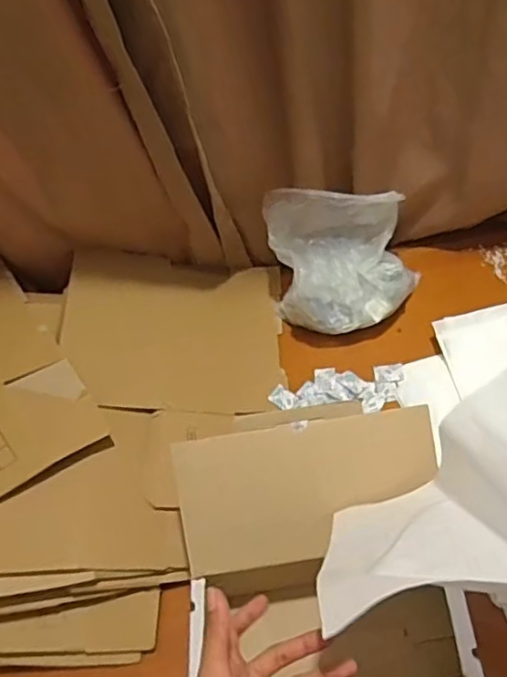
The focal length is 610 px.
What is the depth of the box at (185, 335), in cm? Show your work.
Edge pixels: (61, 330), (281, 330)
Physical size ~ 31.9 cm
Apparent size = 281 - 61 = 220 px
Distance = focal length * physical size / apparent size = 610 * 31.9 / 220 = 88.5 cm
